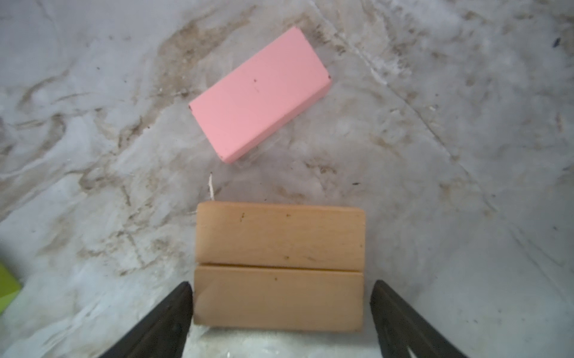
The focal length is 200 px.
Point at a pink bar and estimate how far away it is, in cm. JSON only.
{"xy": [259, 92], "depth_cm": 9.0}
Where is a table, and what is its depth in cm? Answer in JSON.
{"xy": [465, 217], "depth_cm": 10.0}
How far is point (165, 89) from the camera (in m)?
0.106
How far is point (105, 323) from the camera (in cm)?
10.4
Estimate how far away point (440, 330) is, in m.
0.099
